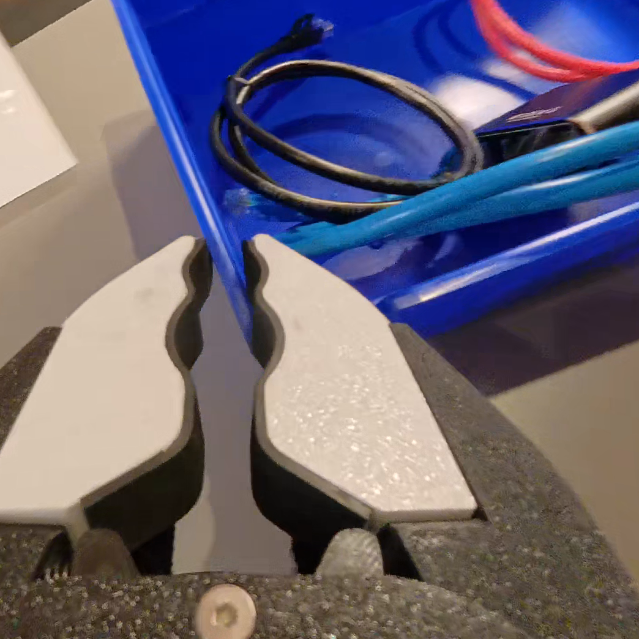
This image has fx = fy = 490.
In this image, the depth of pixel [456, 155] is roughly 22.8 cm.
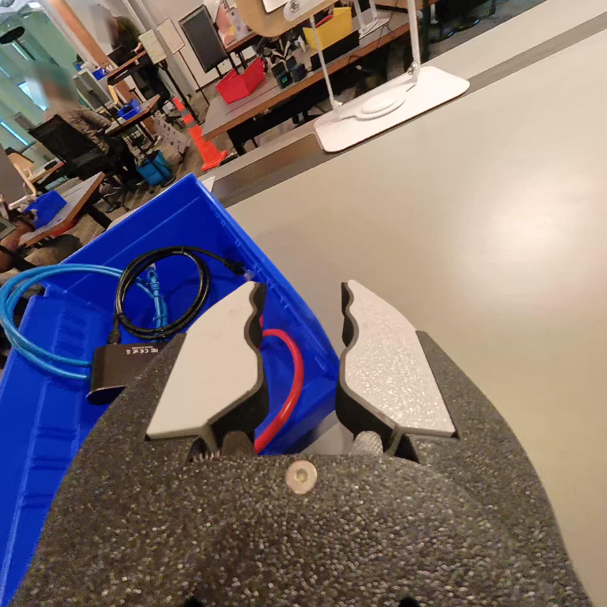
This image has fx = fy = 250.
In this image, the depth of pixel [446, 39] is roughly 274.6 cm.
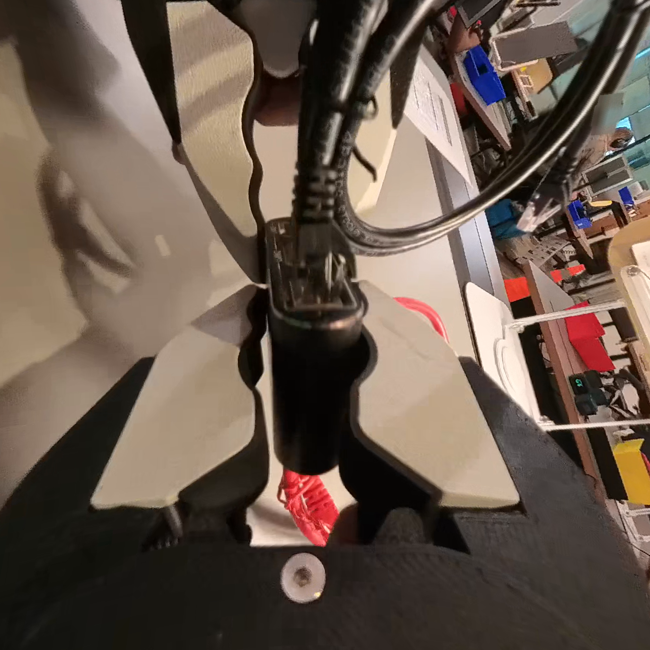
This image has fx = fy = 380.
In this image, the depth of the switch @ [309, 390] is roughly 9.6 cm.
